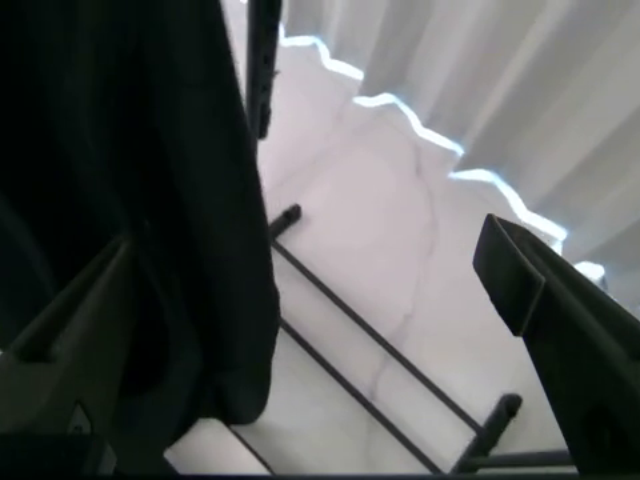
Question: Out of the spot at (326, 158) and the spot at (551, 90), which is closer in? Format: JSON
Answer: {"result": "spot at (551, 90)"}

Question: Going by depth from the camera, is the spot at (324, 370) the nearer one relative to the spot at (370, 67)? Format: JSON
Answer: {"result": true}

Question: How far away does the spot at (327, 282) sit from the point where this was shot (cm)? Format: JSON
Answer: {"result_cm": 113.2}

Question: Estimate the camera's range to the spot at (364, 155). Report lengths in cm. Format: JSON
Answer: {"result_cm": 134.7}

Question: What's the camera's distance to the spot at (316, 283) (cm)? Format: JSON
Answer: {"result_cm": 112.2}

